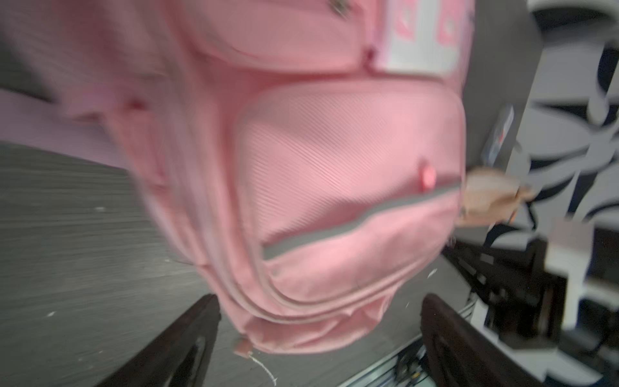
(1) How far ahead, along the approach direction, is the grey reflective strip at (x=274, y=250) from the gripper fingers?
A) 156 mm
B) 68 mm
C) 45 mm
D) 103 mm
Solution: C) 45 mm
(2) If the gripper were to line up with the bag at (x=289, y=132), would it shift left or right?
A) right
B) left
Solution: B) left
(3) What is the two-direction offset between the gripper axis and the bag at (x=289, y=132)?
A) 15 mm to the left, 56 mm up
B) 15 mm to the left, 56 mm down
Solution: A) 15 mm to the left, 56 mm up
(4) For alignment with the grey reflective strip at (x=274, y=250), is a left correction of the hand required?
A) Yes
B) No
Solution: A) Yes
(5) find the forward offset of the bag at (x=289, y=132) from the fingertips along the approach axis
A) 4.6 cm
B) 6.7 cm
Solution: B) 6.7 cm
